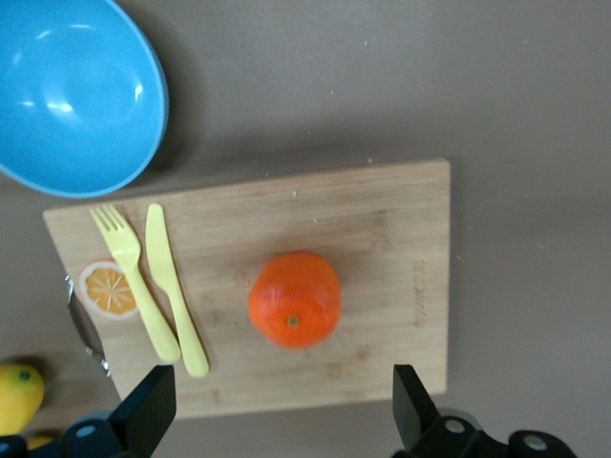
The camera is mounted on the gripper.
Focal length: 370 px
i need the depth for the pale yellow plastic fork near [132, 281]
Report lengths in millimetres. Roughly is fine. 315
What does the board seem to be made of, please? It seems to be made of light-coloured wood.
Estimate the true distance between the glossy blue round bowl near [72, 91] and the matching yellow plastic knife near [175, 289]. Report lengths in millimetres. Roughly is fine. 172
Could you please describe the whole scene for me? A wooden cutting board lies on a grey surface, holding a whole orange fruit, a cut citrus piece, and a pale yellow fork and knife. A glossy blue bowl sits at the upper left, and a yellow fruit is partly visible at the lower left. Two black gripper fingers reach in from the bottom edge.
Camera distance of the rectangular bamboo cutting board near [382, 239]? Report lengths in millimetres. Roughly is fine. 310
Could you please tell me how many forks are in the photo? Just one.
